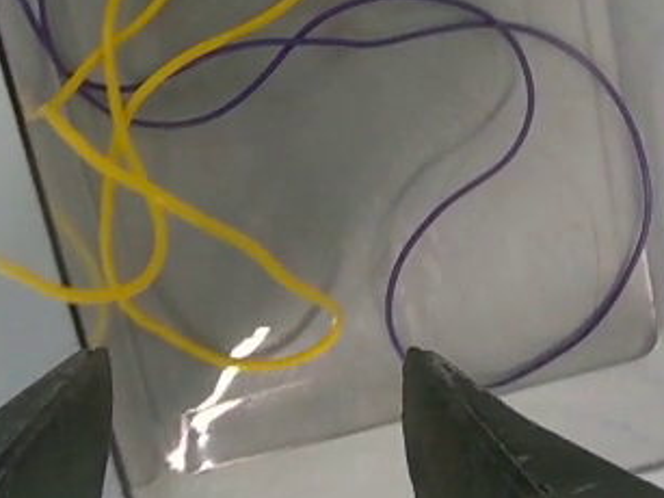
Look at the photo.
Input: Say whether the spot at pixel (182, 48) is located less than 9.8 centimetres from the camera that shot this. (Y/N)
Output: N.
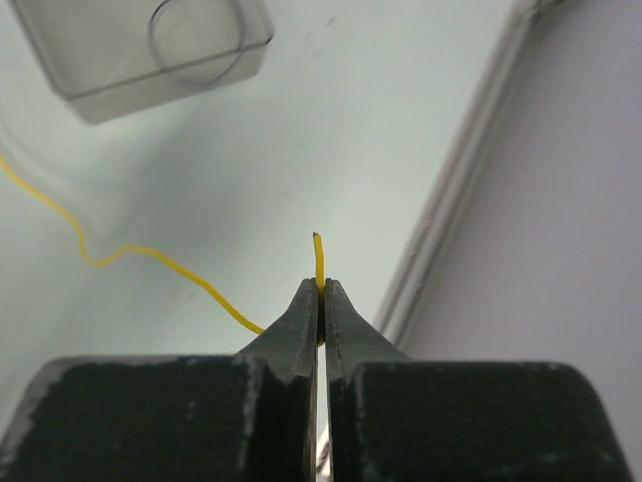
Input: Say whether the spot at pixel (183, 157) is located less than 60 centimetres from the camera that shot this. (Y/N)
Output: Y.
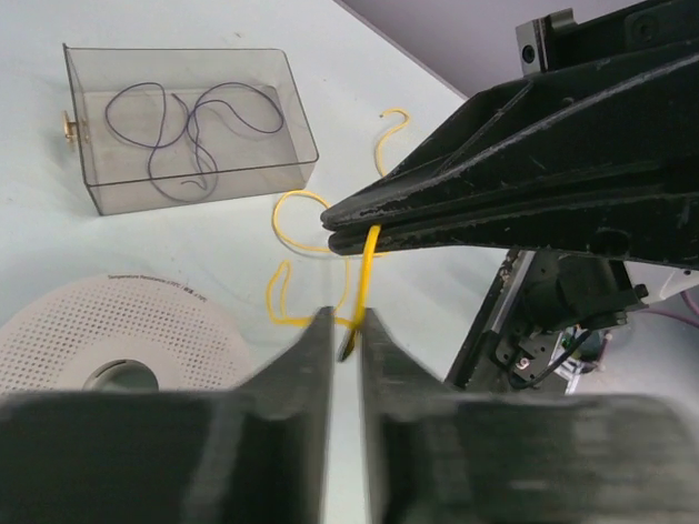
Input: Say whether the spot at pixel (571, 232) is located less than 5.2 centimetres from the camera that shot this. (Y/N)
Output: N.
